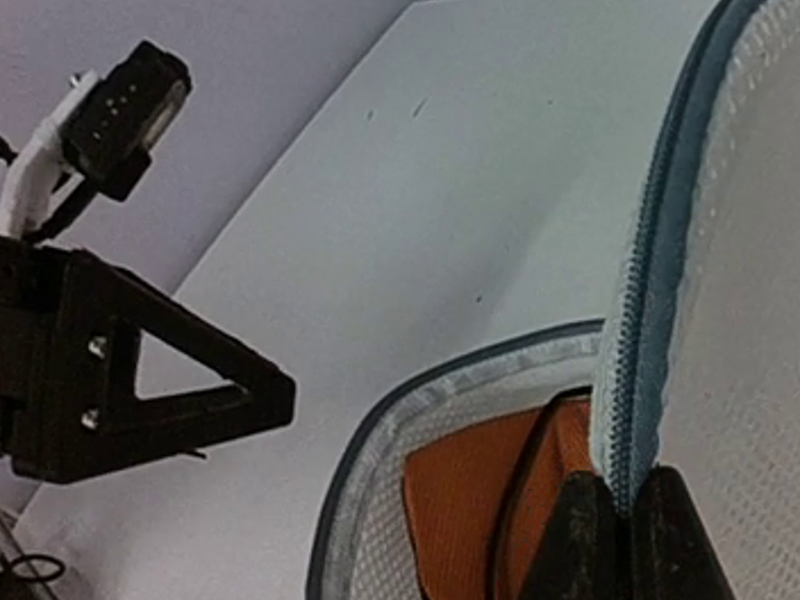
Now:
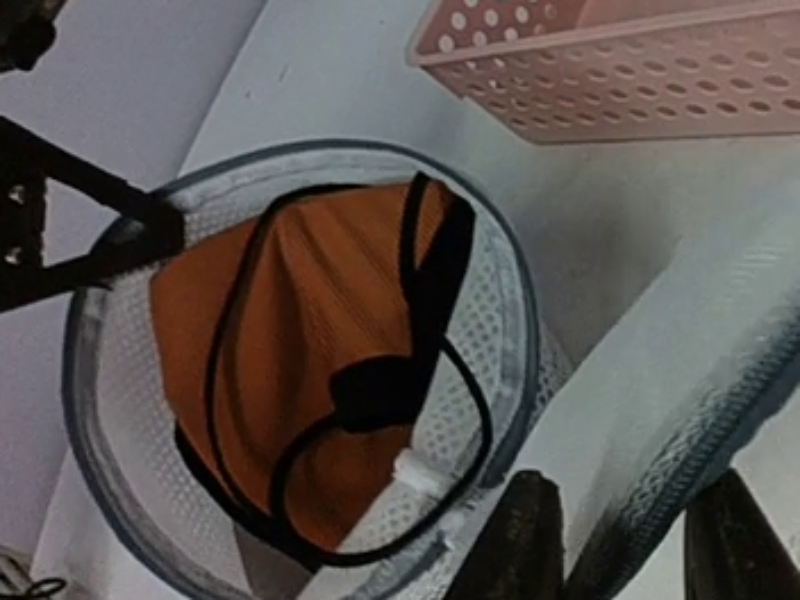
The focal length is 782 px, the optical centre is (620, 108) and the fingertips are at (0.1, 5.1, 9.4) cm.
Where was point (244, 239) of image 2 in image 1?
[527, 428]
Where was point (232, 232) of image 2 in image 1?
[513, 419]
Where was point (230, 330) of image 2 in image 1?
[507, 520]
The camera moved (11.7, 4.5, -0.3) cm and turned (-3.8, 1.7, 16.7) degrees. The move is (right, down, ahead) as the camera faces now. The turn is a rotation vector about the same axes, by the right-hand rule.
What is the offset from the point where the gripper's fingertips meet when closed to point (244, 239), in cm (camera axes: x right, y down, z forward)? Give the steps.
In image 1: (527, 428)
Lens distortion: too large to triangulate
Depth ~ 25.4 cm
Right of the camera ~ -13.4 cm
Down from the camera ~ 4.7 cm
Offset = (right, down, depth) - fingertips = (-13.4, 4.7, 25.4) - (0.1, 5.1, 9.4) = (-13.5, -0.4, 16.0) cm
Would closing now pinch that exact spot? no
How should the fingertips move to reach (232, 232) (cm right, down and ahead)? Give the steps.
In image 1: (513, 419)
Lens distortion: too large to triangulate
Depth ~ 25.5 cm
Right of the camera ~ -13.9 cm
Down from the camera ~ 4.5 cm
Offset = (right, down, depth) - fingertips = (-13.9, 4.5, 25.5) - (0.1, 5.1, 9.4) = (-14.0, -0.6, 16.1) cm
Would closing now pinch that exact spot? no
